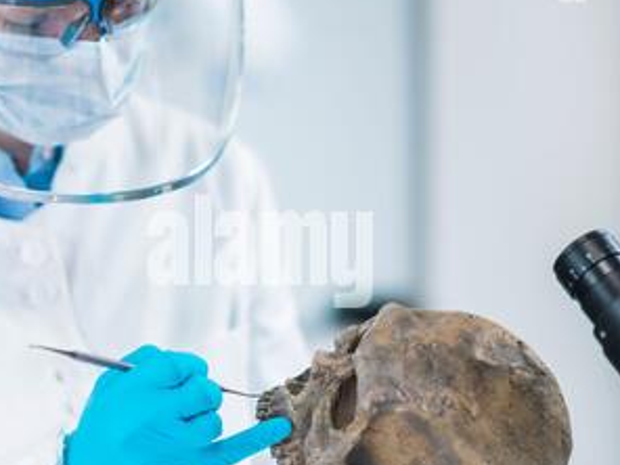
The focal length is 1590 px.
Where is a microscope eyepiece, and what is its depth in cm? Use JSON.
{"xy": [585, 258], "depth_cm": 94.5}
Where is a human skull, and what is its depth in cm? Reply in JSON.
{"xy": [430, 424], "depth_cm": 94.3}
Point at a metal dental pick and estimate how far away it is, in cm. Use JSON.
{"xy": [120, 367], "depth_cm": 105.4}
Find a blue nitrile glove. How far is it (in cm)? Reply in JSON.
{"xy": [151, 440], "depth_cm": 101.3}
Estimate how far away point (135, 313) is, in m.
1.22
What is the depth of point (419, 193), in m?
1.31
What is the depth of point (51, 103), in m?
1.12
